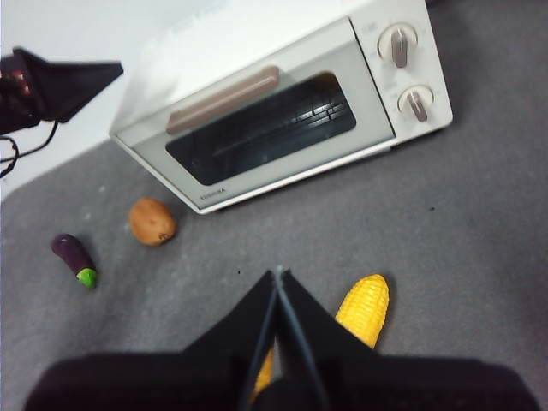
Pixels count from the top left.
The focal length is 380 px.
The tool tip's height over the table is 261 mm.
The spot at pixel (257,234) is 0 mm above the table.
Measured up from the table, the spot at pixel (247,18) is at 202 mm.
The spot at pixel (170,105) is 197 mm above the table.
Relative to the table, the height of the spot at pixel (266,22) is 202 mm.
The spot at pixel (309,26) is 201 mm above the table.
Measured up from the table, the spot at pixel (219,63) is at 201 mm.
